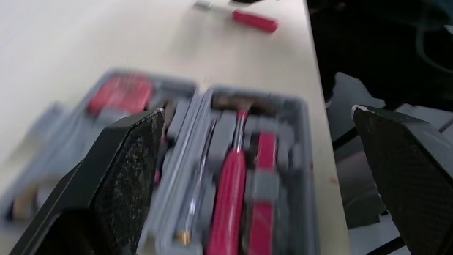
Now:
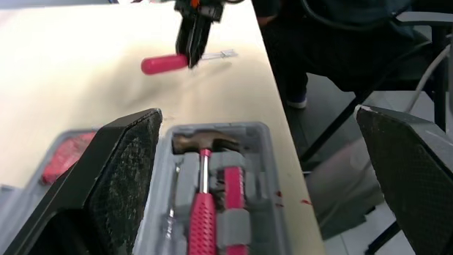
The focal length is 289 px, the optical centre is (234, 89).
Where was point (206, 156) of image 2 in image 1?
[242, 118]
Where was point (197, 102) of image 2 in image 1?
[238, 70]
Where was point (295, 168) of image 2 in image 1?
[327, 148]
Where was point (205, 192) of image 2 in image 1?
[238, 150]
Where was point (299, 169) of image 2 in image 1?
[331, 149]
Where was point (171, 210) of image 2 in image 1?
[204, 161]
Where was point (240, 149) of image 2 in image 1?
[276, 117]
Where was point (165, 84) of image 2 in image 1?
[209, 48]
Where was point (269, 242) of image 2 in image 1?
[294, 209]
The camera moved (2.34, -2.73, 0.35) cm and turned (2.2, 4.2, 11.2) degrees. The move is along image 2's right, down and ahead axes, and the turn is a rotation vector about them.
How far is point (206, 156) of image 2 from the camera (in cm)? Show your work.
Same point in image 1: (242, 118)
Lens distortion: small
With the camera's turn undone = (242, 118) rotated by (-2.2, -4.2, -11.2) degrees = (228, 129)
Shift in y = 129 - 156 = -27 px
Pixels from centre = 129 - 89 = 40 px
Depth = (focal length · move down - pixels from centre · move ahead) / shift = (289 · (-2.73) - 40 · 0.35) / (-27) = (-788.97 - 14) / (-27) = -802.97 / (-27) = 29.7 cm
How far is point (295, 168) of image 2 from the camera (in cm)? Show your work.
Same point in image 1: (327, 148)
Lens distortion: small
With the camera's turn undone = (327, 148) rotated by (-2.2, -4.2, -11.2) degrees = (315, 141)
Shift in y = 141 - 168 = -27 px
Pixels from centre = 141 - 89 = 52 px
Depth = (focal length · move down - pixels from centre · move ahead) / shift = (289 · (-2.73) - 52 · 0.35) / (-27) = (-788.97 - 18.2) / (-27) = -807.17 / (-27) = 29.9 cm
